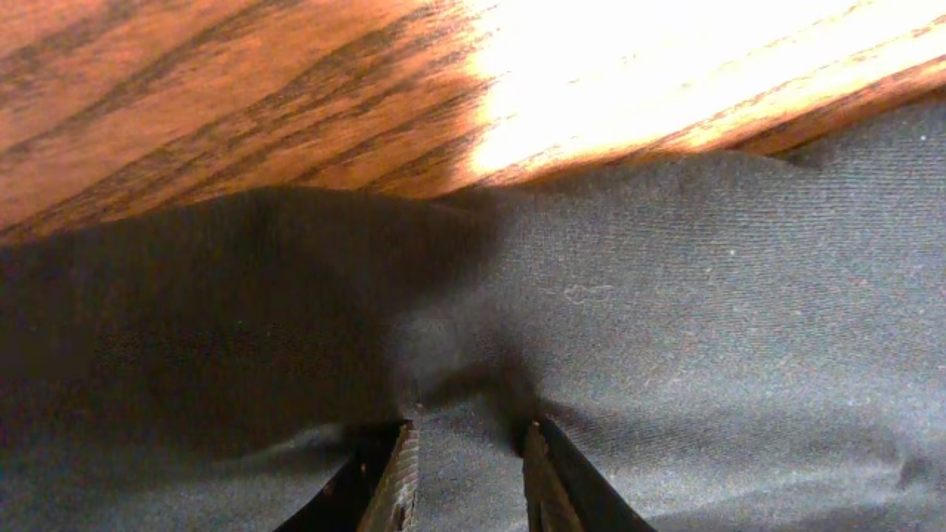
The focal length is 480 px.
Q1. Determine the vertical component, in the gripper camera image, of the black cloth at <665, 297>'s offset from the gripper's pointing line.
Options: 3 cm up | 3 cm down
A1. 3 cm up

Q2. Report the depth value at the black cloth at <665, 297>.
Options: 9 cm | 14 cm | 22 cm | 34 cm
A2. 9 cm

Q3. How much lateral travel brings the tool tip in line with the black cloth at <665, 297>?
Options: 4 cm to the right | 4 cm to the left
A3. 4 cm to the right

